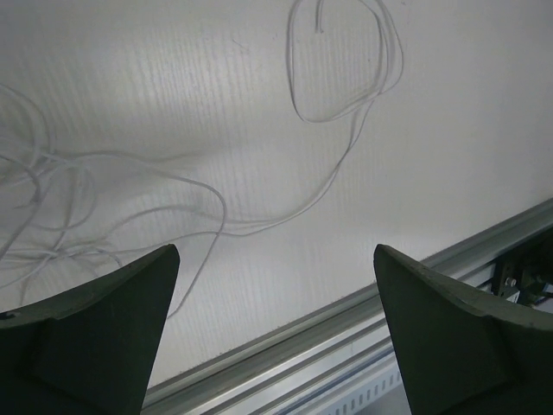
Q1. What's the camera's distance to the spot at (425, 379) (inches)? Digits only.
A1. 3.9

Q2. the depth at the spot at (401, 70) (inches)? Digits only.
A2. 9.5

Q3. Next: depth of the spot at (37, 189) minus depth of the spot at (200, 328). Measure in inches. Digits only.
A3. -3.0

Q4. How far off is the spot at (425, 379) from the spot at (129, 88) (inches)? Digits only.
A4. 6.9

